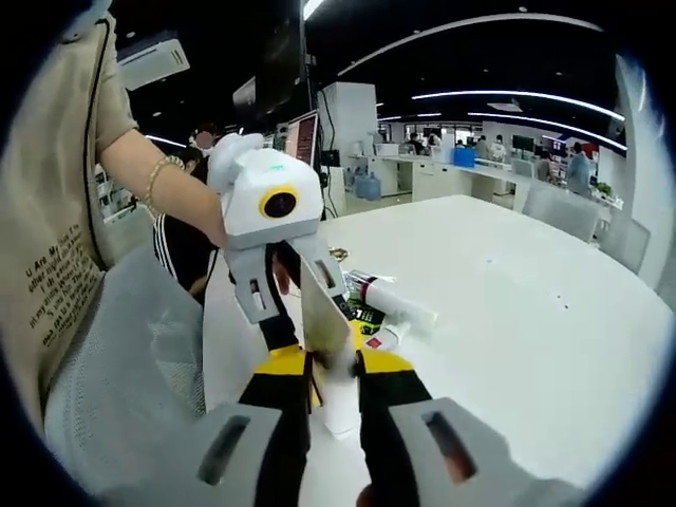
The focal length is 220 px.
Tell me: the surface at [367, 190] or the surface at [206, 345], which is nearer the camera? The surface at [206, 345].
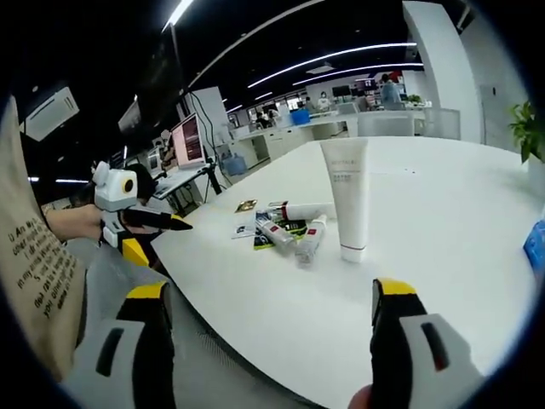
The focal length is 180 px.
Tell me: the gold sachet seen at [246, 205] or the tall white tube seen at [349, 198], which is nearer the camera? The tall white tube.
